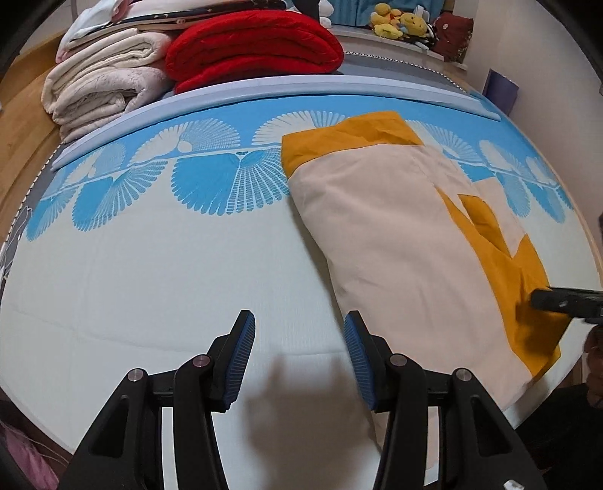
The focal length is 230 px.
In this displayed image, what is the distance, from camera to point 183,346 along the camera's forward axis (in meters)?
0.22

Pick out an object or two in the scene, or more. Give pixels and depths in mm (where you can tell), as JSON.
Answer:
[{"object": "red blanket", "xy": [252, 45]}, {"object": "bed sheet", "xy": [150, 283], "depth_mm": 251}]

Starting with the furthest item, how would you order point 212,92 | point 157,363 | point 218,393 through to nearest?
point 212,92 → point 157,363 → point 218,393

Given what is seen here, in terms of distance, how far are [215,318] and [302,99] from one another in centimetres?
54.1

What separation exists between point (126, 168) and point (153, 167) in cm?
9.3

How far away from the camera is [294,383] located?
0.20 m

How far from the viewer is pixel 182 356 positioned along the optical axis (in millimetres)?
212

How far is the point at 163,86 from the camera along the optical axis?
1.658 feet

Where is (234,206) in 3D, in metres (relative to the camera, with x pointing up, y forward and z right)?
(0.070, 0.312, -0.091)

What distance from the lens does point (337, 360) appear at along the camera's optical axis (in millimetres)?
216

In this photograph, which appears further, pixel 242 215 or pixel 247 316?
pixel 242 215

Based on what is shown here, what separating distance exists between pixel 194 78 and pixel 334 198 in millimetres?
671

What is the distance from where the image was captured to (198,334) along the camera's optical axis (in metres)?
0.23

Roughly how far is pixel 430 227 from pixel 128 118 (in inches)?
30.27

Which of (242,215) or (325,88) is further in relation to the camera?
(325,88)

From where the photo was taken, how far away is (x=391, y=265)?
0.19 meters

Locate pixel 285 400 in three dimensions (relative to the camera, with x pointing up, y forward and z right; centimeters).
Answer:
(-14.1, 19.5, -1.4)

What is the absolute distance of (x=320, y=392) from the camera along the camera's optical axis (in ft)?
0.66
